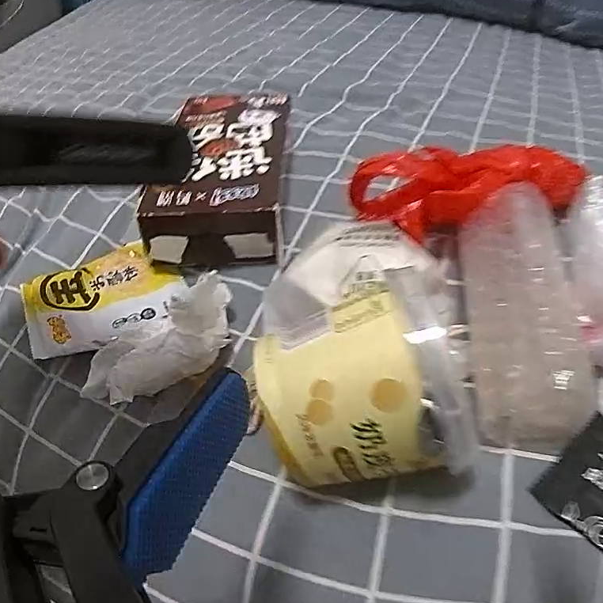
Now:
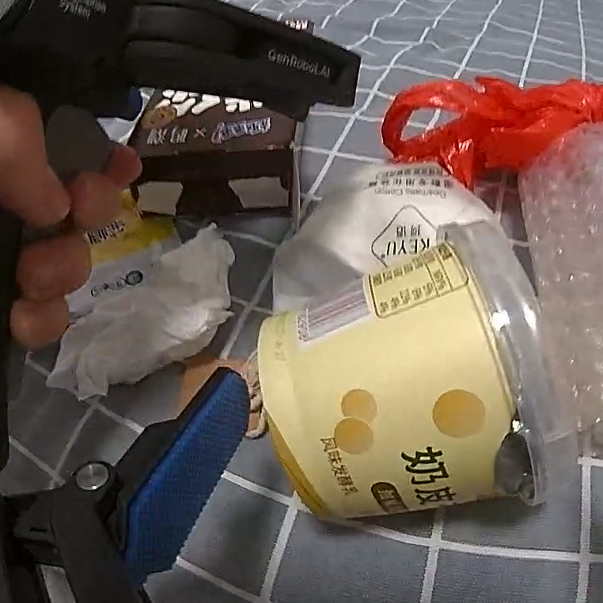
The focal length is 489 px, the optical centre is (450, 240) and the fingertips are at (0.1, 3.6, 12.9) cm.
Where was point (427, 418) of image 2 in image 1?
[367, 398]
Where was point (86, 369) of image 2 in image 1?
[115, 382]
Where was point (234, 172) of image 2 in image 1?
[229, 229]
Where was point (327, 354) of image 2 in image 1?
[301, 357]
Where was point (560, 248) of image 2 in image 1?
[485, 285]
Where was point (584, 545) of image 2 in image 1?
[505, 515]
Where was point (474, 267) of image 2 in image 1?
[402, 299]
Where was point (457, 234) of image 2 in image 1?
[391, 276]
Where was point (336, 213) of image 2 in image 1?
[311, 262]
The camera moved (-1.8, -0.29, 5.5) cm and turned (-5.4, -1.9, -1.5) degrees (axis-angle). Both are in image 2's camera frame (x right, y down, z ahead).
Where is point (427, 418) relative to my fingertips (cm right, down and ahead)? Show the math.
Same point in image 1: (367, 398)
Lens distortion: small
With the camera's turn undone = (367, 398) rotated by (5.4, 1.9, 1.5) degrees = (382, 346)
Shift in y = 346 - 418 = -72 px
Pixels from centre = 346 - 240 = 106 px
Depth = (focal length × move down - pixels from centre × move ahead) / shift = (489 × (-0.29) - 106 × 5.5) / (-72) = (-141.81 - 583) / (-72) = -724.81 / (-72) = 10.1 cm
Right of the camera = (x - centre x) × depth / focal length = (427 - 450) × 10.1 / 489 = -0.5 cm
Down from the camera = (y - centre y) × depth / focal length = (418 - 240) × 10.1 / 489 = 3.7 cm
Offset = (right, down, depth) - fingertips = (-0.5, 3.7, 10.1) - (0.1, 3.6, 12.9) = (-0.6, 0.1, -2.8) cm
If I closed now, would that point be between the fingertips? maybe
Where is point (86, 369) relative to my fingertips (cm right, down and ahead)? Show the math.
Same point in image 1: (115, 382)
Lens distortion: noticeable, but triangulation still works here
With the camera's turn undone = (115, 382) rotated by (5.4, 1.9, 1.5) degrees = (142, 323)
Shift in x = 142 - 86 = 56 px
Pixels from centre = 142 - 450 = -308 px
Depth = (focal length × move right - pixels from centre × move ahead) / shift = (489 × (-1.8) - (-308) × 5.5) / 56 = (-880.2 - (-1694)) / 56 = 813.8 / 56 = 14.5 cm
Right of the camera ≈ -14.0 cm
Down from the camera ≈ 5.0 cm
Offset = (right, down, depth) - fingertips = (-14.0, 5.0, 14.5) - (0.1, 3.6, 12.9) = (-14.1, 1.4, 1.6) cm
If I closed now, would that point be between the fingertips? no
